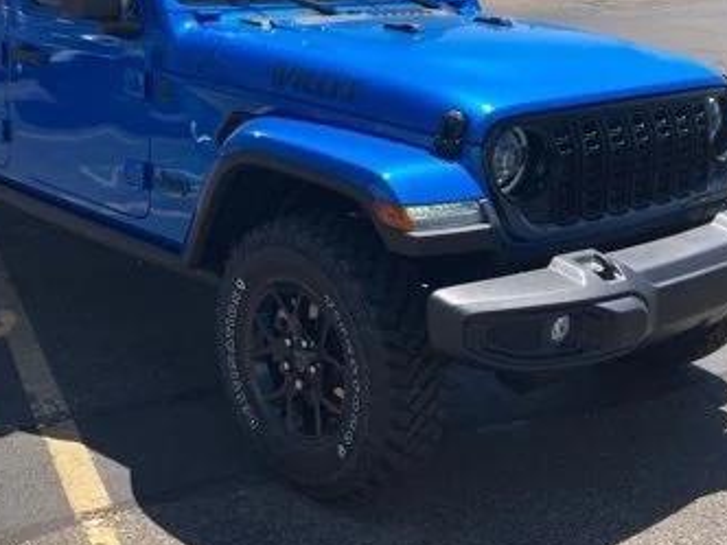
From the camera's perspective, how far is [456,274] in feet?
12.1

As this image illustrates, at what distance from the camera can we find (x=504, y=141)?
3539 mm

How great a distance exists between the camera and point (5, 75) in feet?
16.4

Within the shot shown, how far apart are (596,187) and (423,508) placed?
3.71 feet

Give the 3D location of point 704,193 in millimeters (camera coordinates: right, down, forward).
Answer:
(1144, -267, 4133)

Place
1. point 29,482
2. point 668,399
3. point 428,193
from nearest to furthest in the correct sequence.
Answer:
1. point 428,193
2. point 29,482
3. point 668,399

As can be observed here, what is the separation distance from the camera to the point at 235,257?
392cm

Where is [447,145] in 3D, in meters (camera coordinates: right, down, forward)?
(0.24, -0.36, 3.43)

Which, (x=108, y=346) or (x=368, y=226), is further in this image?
(x=108, y=346)

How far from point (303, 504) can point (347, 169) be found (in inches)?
44.1

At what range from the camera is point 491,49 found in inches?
155

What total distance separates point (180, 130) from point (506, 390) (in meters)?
1.65

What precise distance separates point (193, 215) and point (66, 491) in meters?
0.98

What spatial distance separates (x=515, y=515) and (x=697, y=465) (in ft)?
2.48

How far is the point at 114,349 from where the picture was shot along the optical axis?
513cm

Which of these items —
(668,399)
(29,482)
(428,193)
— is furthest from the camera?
(668,399)

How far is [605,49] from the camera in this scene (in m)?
4.11

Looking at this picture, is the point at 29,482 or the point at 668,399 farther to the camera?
the point at 668,399

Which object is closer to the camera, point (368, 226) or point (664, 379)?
point (368, 226)

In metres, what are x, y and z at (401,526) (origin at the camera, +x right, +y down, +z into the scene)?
(0.11, 0.76, 3.75)

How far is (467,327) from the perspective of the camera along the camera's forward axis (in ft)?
10.7

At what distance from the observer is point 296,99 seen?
12.4 ft

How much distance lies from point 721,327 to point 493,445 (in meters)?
1.03
